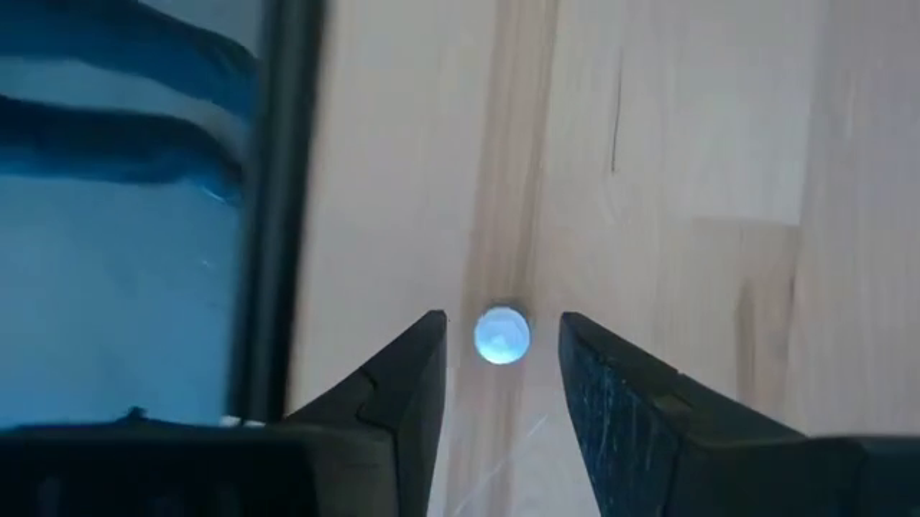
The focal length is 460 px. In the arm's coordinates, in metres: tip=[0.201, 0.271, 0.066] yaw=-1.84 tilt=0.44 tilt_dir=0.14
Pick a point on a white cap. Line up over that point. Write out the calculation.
White cap: at (503, 329)
Going straight down, the gripper lands at: (515, 319)
Error right in the picture ≈ -0.003 m
Error up in the picture ≈ -0.003 m
Picture right, in the arm's axes = (cos(yaw), sin(yaw)) = (cos(-1.84), sin(-1.84)) = (-0.266, -0.964)
Picture up, in the arm's axes = (-sin(yaw), cos(yaw)) = (0.964, -0.266)
Move = error right × picture right + error up × picture up = -0.003 × (-0.266, -0.964) + (-0.003) × (0.964, -0.266) = (-0.002, 0.004) m
Goal = tip + move = (0.201, 0.271) + (-0.002, 0.004) = (0.199, 0.275) m
Distance to move = √((-0.002)² + 0.004²) = 0.004 m
Lined up before moving (within 0.02 m)? 0.004 < 0.02, so yes
